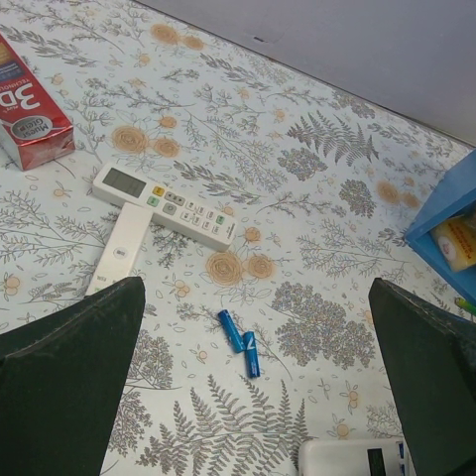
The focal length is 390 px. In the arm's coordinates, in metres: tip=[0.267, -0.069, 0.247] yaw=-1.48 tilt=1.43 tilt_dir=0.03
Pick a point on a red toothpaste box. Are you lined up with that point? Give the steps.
Red toothpaste box: at (6, 84)
Where the gripper would land if it went straight down: (152, 388)
Offset right in the picture ≈ -0.183 m
Offset up in the picture ≈ 0.254 m
Picture right, in the arm's axes = (cos(yaw), sin(yaw)) = (cos(-1.48), sin(-1.48)) = (0.091, -0.996)
Picture up, in the arm's axes = (-sin(yaw), cos(yaw)) = (0.996, 0.091)
Move = offset right * picture right + offset up * picture up = -0.183 * (0.091, -0.996) + 0.254 * (0.996, 0.091) = (0.236, 0.205) m
Goal = tip + move = (0.267, -0.069) + (0.236, 0.205) = (0.503, 0.136) m
Length of the move = sqrt(0.236^2 + 0.205^2) = 0.313 m
Lined up (within 0.02 m)? 0.313 >= 0.02, so no
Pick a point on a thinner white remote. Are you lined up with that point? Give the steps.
Thinner white remote: at (165, 206)
Where the gripper would land if it went straight down: (152, 388)
Offset right in the picture ≈ -0.016 m (measured parallel to the ground, though from here the point appears right of the landing spot)
Offset up in the picture ≈ 0.169 m
Picture right, in the arm's axes = (cos(yaw), sin(yaw)) = (cos(-1.48), sin(-1.48)) = (0.091, -0.996)
Picture up, in the arm's axes = (-sin(yaw), cos(yaw)) = (0.996, 0.091)
Move = offset right * picture right + offset up * picture up = -0.016 * (0.091, -0.996) + 0.169 * (0.996, 0.091) = (0.167, 0.031) m
Goal = tip + move = (0.267, -0.069) + (0.167, 0.031) = (0.434, -0.038) m
Length of the move = sqrt(0.167^2 + 0.031^2) = 0.170 m
Lined up (within 0.02 m)? 0.170 >= 0.02, so no
